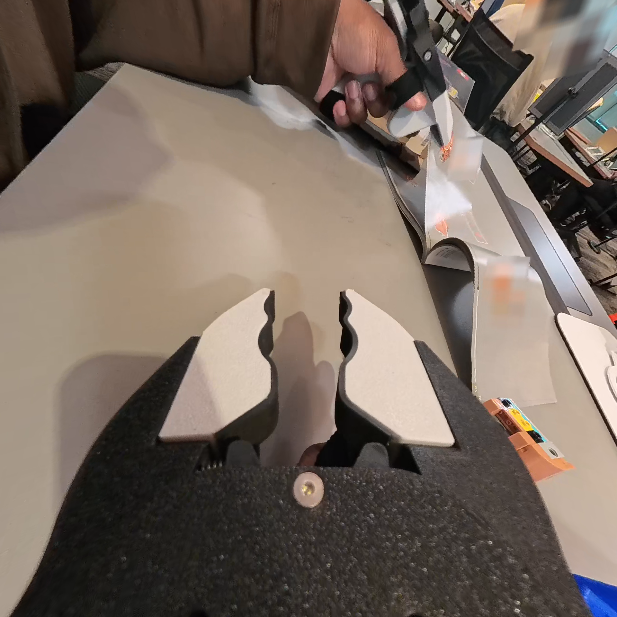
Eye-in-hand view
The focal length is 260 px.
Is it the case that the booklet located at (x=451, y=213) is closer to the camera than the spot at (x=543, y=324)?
nope
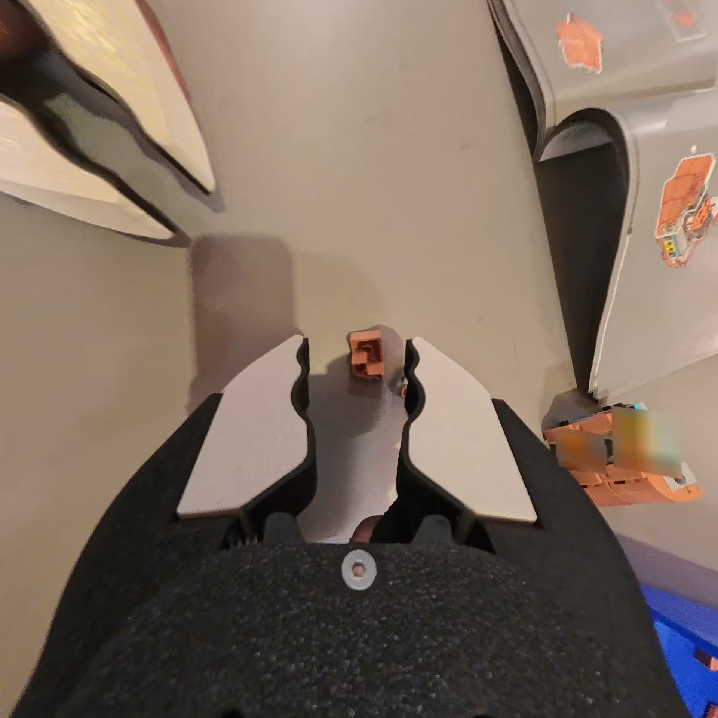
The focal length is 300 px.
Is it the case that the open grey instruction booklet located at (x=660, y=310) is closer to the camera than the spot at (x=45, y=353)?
nope
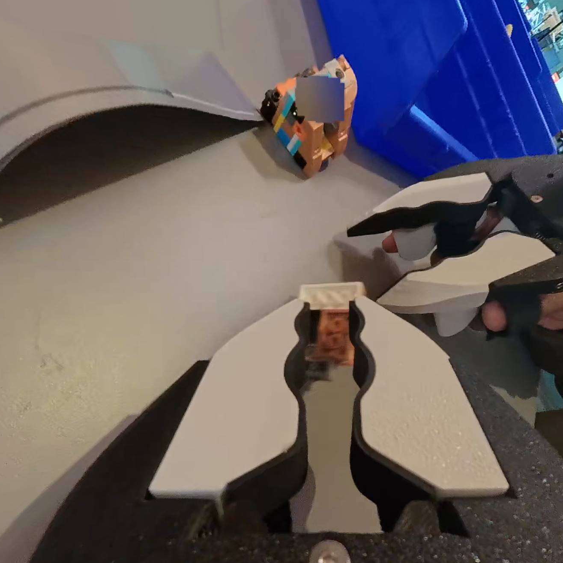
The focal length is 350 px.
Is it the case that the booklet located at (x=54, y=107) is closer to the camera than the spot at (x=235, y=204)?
yep
